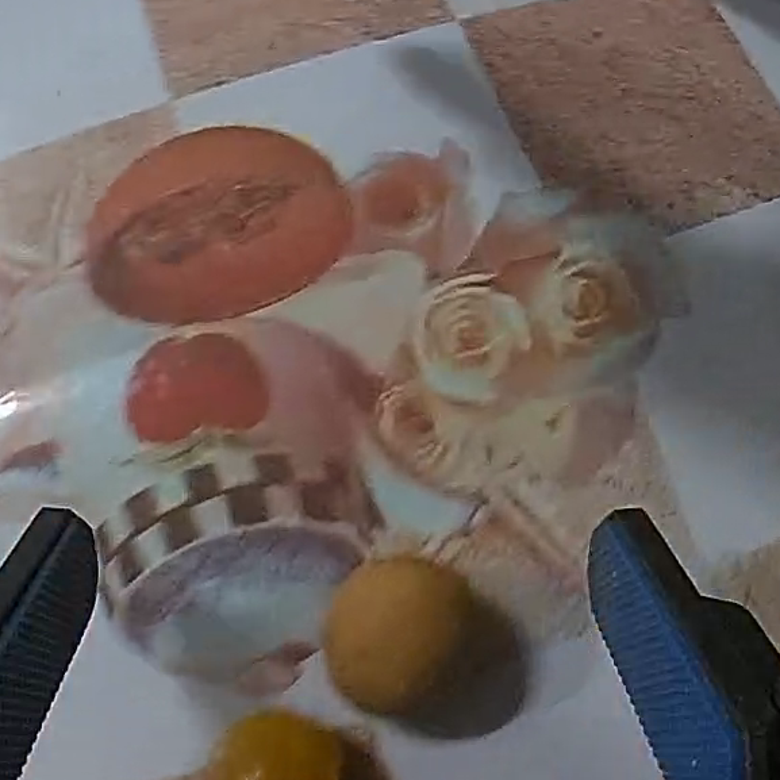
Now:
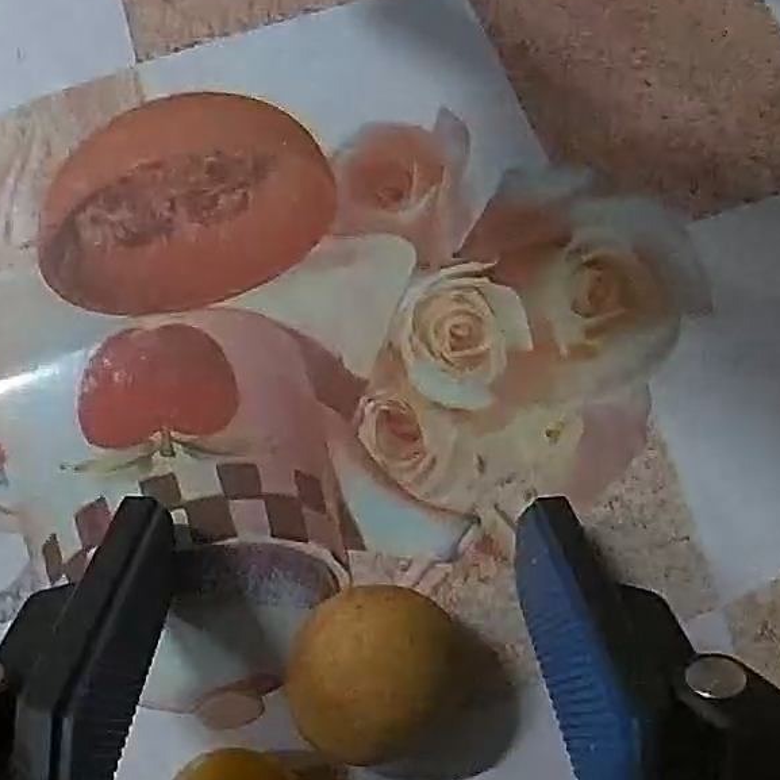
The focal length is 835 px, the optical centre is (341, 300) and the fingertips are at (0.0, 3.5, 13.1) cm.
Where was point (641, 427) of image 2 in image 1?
[629, 416]
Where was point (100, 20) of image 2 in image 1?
[134, 60]
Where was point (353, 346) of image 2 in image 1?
[372, 349]
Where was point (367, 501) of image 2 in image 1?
[387, 484]
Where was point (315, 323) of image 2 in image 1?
[338, 330]
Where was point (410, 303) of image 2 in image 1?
[421, 310]
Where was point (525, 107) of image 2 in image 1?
[518, 136]
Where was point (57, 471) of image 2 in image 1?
[106, 465]
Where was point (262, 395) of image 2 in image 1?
[292, 393]
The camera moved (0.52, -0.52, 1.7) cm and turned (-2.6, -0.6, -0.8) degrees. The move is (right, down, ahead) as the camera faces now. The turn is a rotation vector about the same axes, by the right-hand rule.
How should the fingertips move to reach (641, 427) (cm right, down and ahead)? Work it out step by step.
Match in image 1: (629, 416)
Lens distortion: large, but it has little effect on this depth
With the camera's turn undone = (629, 416) rotated by (2.6, 0.6, 0.8) degrees = (636, 382)
Disparity in y = 382 - 427 = -45 px
Pixels from centre = 382 - 300 = 82 px
Depth = (focal length * move down - pixels from centre * move ahead) / disparity = (835 * (-0.52) - 82 * 1.7) / (-45) = (-434.2 - 139.4) / (-45) = -573.6 / (-45) = 12.7 cm
Right of the camera: about 4.8 cm
Down from the camera: about 2.0 cm
Offset = (right, down, depth) - fingertips = (4.8, 2.0, 12.7) - (0.0, 3.5, 13.1) = (4.8, -1.5, -0.4) cm
Between the fingers? maybe
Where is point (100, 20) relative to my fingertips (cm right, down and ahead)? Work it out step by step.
Match in image 1: (134, 60)
Lens distortion: too large to triangulate
Estimated depth: about 15.5 cm
Right of the camera: about -4.8 cm
Down from the camera: about -5.6 cm
Offset = (right, down, depth) - fingertips = (-4.8, -5.6, 15.5) - (0.0, 3.5, 13.1) = (-4.8, -9.1, 2.4) cm
Between the fingers? no
